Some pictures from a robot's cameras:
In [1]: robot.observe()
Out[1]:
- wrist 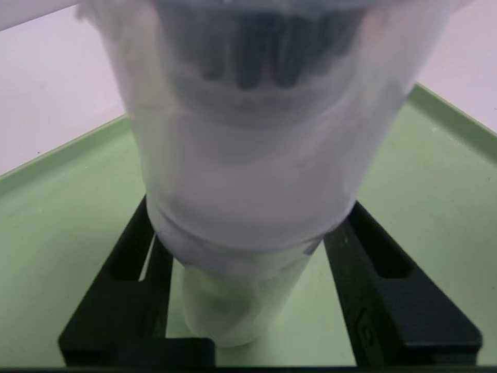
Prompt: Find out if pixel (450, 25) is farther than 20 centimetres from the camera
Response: Yes

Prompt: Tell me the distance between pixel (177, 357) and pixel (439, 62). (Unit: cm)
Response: 28.7 centimetres

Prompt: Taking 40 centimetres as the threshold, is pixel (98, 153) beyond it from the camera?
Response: No

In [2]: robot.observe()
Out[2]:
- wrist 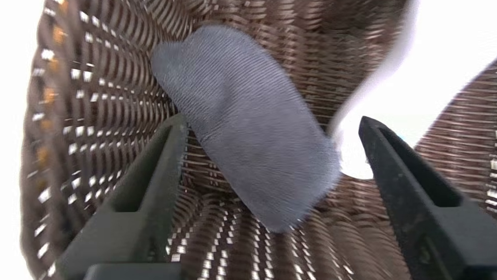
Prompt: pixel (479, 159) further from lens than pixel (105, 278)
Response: Yes

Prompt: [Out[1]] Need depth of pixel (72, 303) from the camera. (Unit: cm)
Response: 15.3 centimetres

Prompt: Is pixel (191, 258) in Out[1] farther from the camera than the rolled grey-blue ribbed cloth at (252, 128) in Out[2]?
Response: No

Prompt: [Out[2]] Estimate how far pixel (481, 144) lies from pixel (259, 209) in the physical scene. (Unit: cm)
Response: 17.5 centimetres

